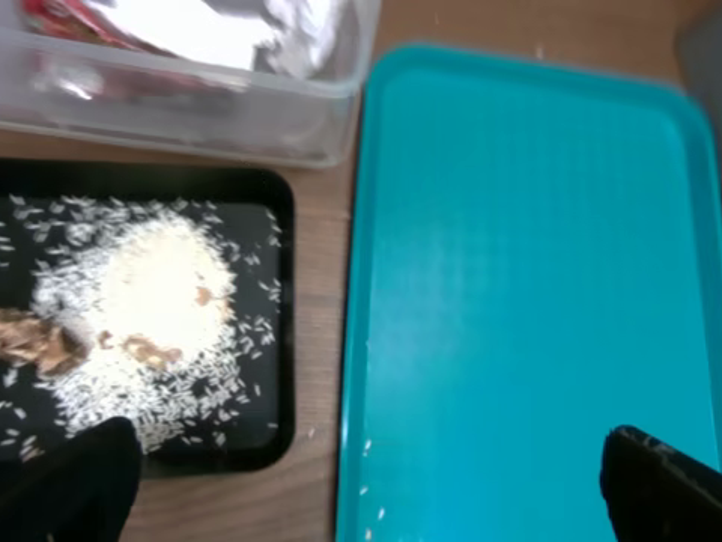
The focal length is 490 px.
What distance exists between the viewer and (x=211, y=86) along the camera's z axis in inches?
12.55

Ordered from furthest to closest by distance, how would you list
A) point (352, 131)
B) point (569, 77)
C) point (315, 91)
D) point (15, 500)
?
1. point (569, 77)
2. point (352, 131)
3. point (315, 91)
4. point (15, 500)

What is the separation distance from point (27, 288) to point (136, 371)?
0.087 metres

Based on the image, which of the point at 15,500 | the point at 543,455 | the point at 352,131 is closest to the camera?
the point at 15,500

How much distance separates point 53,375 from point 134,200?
0.400 ft

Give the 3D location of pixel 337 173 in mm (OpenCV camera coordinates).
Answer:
(-17, -73, 368)

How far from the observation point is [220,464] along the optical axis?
0.999ft

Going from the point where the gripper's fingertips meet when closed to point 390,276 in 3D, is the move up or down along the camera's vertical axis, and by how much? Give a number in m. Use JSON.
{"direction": "up", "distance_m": 0.030}

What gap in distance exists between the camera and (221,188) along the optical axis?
1.089 ft

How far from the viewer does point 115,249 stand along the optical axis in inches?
12.84

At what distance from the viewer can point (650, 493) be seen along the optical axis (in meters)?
0.078

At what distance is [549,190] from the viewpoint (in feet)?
1.275

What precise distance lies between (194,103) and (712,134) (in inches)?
16.69

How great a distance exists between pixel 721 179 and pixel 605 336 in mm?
186

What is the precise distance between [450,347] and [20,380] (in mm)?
275

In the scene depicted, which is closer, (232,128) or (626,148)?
(232,128)

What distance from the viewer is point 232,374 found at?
320mm

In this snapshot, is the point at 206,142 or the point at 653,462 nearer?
the point at 653,462

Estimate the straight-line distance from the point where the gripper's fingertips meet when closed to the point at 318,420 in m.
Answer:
0.240

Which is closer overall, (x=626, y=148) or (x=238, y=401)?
(x=238, y=401)

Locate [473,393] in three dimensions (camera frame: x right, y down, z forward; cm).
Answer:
(7.9, 8.6, 34.0)

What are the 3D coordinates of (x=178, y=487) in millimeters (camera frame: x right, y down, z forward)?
(-112, 133, 301)

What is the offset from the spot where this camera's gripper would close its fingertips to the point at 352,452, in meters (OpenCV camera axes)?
(-0.007, 0.083, 0.221)

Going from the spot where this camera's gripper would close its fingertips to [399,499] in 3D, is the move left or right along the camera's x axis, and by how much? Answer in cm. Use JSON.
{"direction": "right", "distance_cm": 2.4}

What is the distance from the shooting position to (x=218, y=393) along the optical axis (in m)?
0.315

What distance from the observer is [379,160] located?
1.220 feet

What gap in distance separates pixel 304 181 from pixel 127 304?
147 mm
